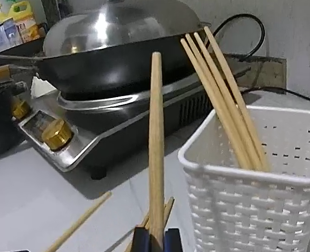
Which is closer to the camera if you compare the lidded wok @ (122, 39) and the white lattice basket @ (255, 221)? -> That would be the white lattice basket.
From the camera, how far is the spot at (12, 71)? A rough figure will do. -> The depth is 435 millimeters.
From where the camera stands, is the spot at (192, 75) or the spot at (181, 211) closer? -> The spot at (181, 211) is the nearer one.
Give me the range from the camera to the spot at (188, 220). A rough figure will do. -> I'd say 288 millimeters.
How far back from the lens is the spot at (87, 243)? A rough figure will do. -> It's about 280 millimeters away.
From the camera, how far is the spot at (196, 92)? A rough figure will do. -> Estimated at 424 millimeters.
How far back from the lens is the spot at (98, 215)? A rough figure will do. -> About 321 millimeters from the camera.
